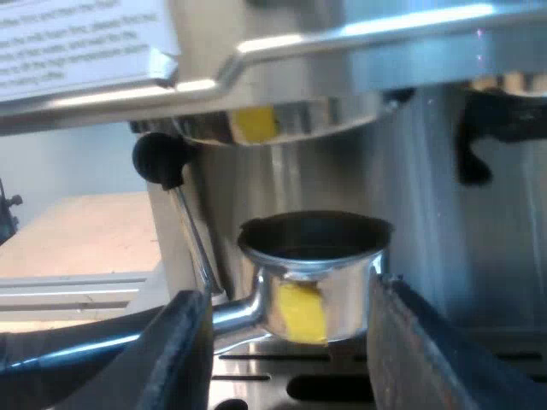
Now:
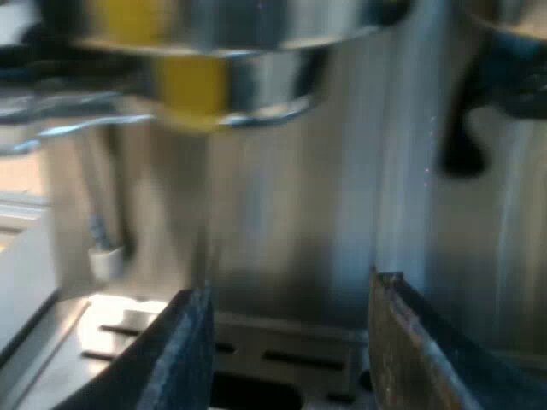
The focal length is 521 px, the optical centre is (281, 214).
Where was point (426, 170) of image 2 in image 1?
[451, 193]
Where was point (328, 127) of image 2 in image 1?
[370, 174]
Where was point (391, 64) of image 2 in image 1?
[409, 121]
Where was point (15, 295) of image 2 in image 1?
hidden
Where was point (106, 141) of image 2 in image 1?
[203, 213]
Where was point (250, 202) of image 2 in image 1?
hidden
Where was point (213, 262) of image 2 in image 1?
hidden
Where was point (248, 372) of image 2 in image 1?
[339, 376]
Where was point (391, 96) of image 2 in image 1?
[414, 144]
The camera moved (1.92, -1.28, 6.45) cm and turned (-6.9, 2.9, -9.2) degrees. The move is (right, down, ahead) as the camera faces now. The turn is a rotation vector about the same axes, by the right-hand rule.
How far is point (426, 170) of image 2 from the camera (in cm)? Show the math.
Match in image 1: (451, 193)
Lens distortion: small
With the camera's turn undone = (451, 193) rotated by (6.9, -2.9, 9.2) degrees = (430, 156)
Parallax in y = 156 - 170 = -14 px
Pixels from centre = 156 - 214 = -58 px
Depth = (focal length * move down - pixels from centre * move ahead) / parallax = (521 * (-1.28) - (-58) * 6.45) / (-14) = (-666.88 - (-374.1)) / (-14) = -292.78 / (-14) = 20.9 cm
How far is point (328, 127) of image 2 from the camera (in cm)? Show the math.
Match in image 1: (370, 174)
Lens distortion: small
With the camera's turn undone = (370, 174) rotated by (6.9, -2.9, 9.2) degrees = (355, 124)
Parallax in x = 355 - 328 = 27 px
Pixels from centre = 355 - 281 = 74 px
Depth = (focal length * move right - pixels from centre * move ahead) / parallax = (521 * 1.92 - 74 * 6.45) / 27 = (1000.32 - 477.3) / 27 = 523.02 / 27 = 19.4 cm
